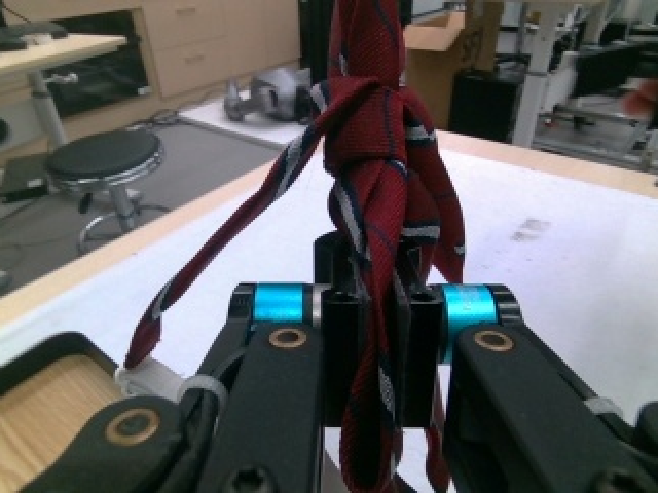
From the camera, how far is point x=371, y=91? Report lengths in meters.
0.081 meters
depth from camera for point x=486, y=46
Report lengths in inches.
90.8 inches
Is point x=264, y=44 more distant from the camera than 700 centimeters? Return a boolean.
false
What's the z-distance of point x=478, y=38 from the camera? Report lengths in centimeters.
220.7 centimeters
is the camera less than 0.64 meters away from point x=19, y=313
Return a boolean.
true
